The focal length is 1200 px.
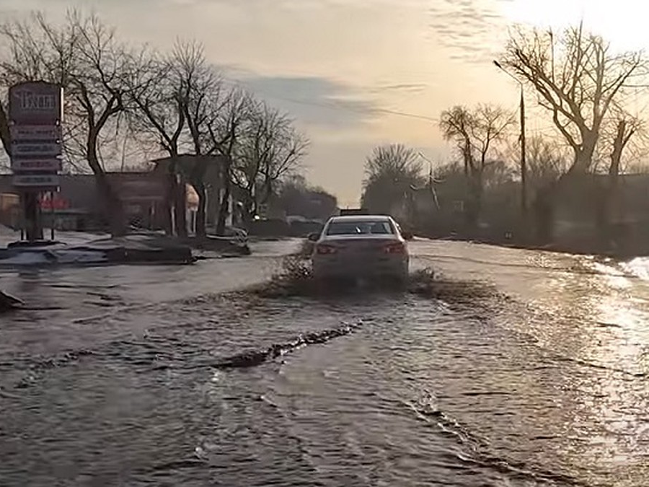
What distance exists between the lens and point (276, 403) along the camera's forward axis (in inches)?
355

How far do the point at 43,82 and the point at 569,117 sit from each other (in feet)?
111

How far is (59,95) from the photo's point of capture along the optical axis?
3796 centimetres

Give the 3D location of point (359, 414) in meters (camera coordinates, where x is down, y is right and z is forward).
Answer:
(1.22, 0.25, 8.52)

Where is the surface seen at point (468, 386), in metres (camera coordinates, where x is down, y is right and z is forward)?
(1.18, 1.19, 9.87)

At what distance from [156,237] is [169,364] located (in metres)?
45.7

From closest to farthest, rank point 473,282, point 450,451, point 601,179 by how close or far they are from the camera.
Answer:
point 450,451 < point 473,282 < point 601,179

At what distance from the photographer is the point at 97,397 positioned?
931 cm

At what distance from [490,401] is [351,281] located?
11.4m

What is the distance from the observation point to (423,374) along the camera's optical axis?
34.6ft

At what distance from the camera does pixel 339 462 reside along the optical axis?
6.93 m

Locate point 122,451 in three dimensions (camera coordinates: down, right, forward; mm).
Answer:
(1256, -1219, 7243)

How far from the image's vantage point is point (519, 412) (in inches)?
338

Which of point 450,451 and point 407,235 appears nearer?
point 450,451

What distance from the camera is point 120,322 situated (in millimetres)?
15698

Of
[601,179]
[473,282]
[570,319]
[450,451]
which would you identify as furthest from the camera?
[601,179]

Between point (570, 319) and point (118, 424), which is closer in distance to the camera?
point (118, 424)

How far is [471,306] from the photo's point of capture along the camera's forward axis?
59.2 feet

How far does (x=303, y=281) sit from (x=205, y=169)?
52416 millimetres

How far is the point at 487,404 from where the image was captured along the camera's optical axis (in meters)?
8.95

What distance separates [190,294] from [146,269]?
428 inches

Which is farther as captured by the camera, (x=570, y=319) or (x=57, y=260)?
(x=57, y=260)

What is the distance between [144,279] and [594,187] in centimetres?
4081
